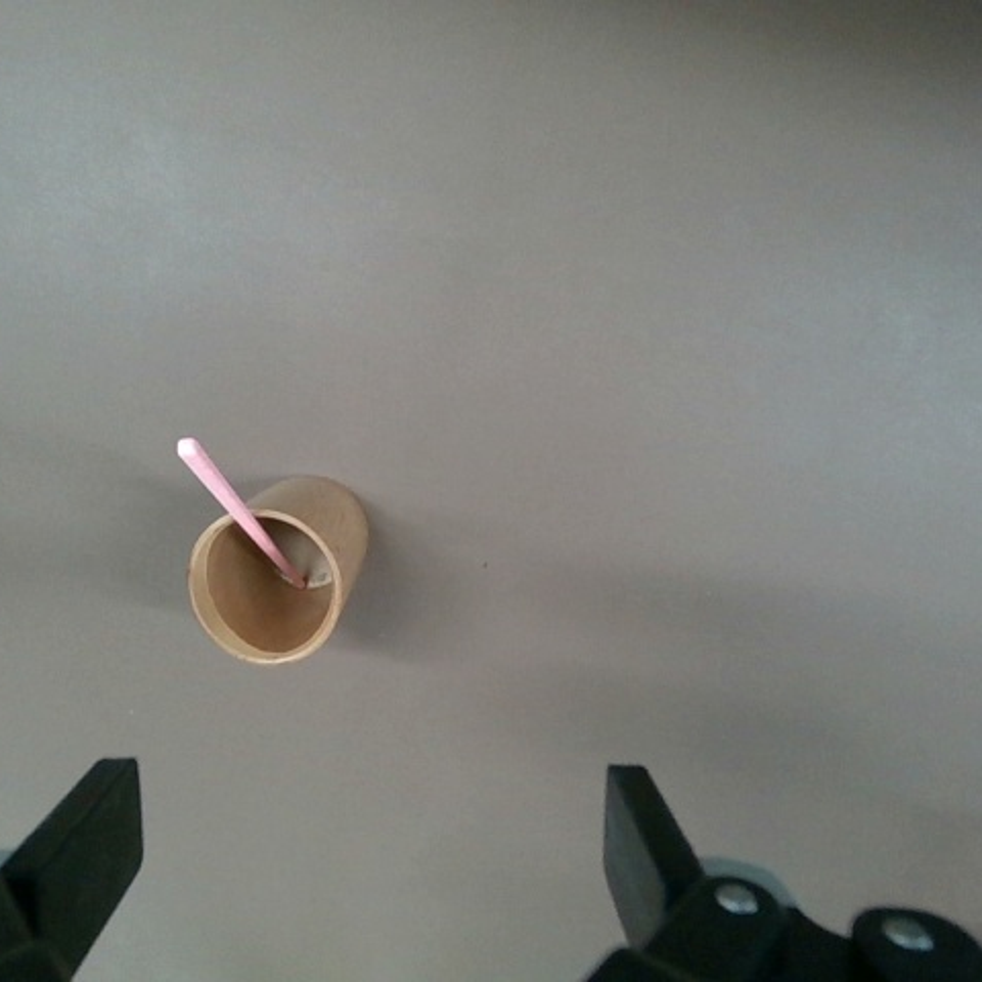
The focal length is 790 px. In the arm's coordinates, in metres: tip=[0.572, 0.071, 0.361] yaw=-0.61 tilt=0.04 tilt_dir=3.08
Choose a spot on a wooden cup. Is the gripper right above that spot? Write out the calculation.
Wooden cup: at (266, 622)
Going straight down, the gripper lands at: (430, 508)
Error right in the image ≈ -0.093 m
Error up in the image ≈ -0.053 m
Image right, in the arm's axes = (cos(yaw), sin(yaw)) = (cos(-0.61), sin(-0.61)) = (0.820, -0.573)
Image up, in the arm's axes = (-sin(yaw), cos(yaw)) = (0.573, 0.820)
Move = error right × image right + error up × image up = -0.093 × (0.820, -0.573) + (-0.053) × (0.573, 0.820) = (-0.107, 0.010) m
New position = tip + move = (0.572, 0.071) + (-0.107, 0.010) = (0.465, 0.081) m
Length of the move = √((-0.107)² + 0.010²) = 0.107 m
Lined up (within 0.02 m)? 0.107 ≥ 0.02, so no
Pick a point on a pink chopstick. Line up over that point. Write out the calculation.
Pink chopstick: at (193, 455)
Going straight down, the gripper lands at: (430, 508)
Error right in the image ≈ -0.089 m
Error up in the image ≈ 0.055 m
Image right, in the arm's axes = (cos(yaw), sin(yaw)) = (cos(-0.61), sin(-0.61)) = (0.820, -0.573)
Image up, in the arm's axes = (-sin(yaw), cos(yaw)) = (0.573, 0.820)
Move = error right × image right + error up × image up = -0.089 × (0.820, -0.573) + 0.055 × (0.573, 0.820) = (-0.041, 0.096) m
New position = tip + move = (0.572, 0.071) + (-0.041, 0.096) = (0.531, 0.167) m
Length of the move = √((-0.041)² + 0.096²) = 0.104 m
Lined up before the move (within 0.02 m)? 0.104 ≥ 0.02, so no
